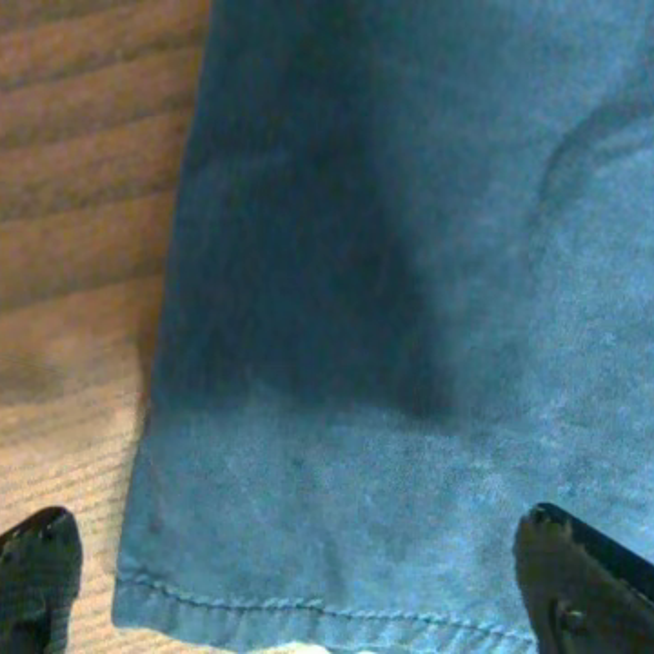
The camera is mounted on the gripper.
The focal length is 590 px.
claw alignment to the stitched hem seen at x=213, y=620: 19 mm to the left, 47 mm down
